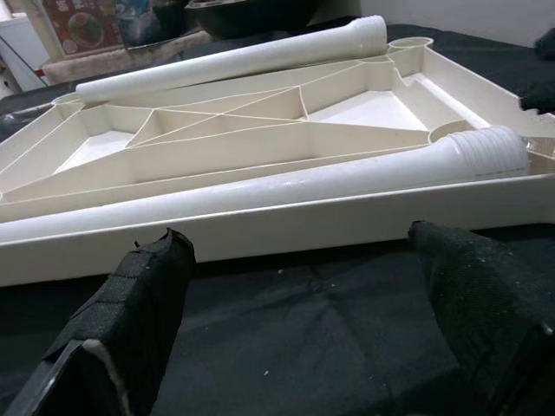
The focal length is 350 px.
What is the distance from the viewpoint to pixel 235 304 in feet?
0.619

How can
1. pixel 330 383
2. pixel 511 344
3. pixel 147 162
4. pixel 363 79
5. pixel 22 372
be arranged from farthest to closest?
1. pixel 363 79
2. pixel 147 162
3. pixel 22 372
4. pixel 330 383
5. pixel 511 344

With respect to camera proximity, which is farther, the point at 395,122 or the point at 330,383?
the point at 395,122

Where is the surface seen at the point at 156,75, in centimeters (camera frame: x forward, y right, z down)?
(43.2, -15.2, -16.4)

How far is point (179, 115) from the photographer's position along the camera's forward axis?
0.374 m

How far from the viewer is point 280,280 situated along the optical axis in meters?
0.196

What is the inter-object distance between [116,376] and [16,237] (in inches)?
8.21

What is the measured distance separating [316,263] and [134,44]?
102.8 cm

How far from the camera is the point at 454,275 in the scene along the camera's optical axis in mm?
79

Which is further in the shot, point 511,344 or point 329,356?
point 329,356

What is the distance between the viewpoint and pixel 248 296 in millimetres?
191

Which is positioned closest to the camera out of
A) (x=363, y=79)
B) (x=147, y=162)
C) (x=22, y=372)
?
(x=22, y=372)

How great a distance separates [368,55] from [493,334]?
413 mm

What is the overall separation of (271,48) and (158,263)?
402 mm

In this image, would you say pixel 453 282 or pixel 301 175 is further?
pixel 301 175

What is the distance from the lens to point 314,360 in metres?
0.156

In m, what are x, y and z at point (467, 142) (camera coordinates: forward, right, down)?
(0.193, 0.103, -0.037)

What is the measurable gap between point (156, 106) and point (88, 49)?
0.745 metres

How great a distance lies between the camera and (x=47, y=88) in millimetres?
731

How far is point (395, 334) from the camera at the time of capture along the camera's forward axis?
158mm

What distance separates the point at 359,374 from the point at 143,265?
0.111 m

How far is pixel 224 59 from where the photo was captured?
1.406ft

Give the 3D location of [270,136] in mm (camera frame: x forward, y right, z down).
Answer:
(292, -9, -60)
